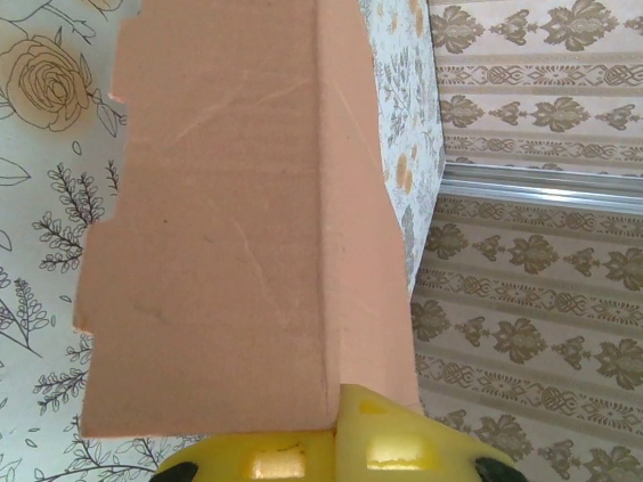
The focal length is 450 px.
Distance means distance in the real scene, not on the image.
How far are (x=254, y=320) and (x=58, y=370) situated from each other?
11.4 cm

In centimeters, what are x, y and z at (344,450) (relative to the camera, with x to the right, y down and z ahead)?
(0.3, 3.1, 6.5)

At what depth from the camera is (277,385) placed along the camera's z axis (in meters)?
0.074

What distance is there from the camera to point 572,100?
572mm

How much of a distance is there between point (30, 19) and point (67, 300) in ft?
0.286

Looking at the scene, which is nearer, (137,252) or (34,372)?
(137,252)

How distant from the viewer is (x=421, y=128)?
559 millimetres

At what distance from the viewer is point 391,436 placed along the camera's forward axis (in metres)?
0.070

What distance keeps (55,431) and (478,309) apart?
0.615m

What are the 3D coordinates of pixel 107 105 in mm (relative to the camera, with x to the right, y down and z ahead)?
(-74, -47, 155)

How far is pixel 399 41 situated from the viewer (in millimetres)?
432

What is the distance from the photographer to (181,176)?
8.6 cm

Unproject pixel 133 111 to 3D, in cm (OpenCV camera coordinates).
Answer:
(-3.8, -2.7, 9.1)

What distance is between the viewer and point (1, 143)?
0.415 ft

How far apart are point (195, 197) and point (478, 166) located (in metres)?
0.732

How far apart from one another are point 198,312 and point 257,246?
0.015 metres

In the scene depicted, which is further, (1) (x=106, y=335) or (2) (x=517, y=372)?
(2) (x=517, y=372)

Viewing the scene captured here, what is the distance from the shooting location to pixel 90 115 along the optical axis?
15.0cm

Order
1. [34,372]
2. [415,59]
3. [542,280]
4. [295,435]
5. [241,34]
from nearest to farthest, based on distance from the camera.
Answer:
[295,435] < [241,34] < [34,372] < [415,59] < [542,280]

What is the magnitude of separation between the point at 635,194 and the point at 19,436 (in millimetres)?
772

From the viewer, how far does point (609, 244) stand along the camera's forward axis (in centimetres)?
65.8

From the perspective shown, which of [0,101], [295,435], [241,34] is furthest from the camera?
[0,101]

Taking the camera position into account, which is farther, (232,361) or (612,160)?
(612,160)
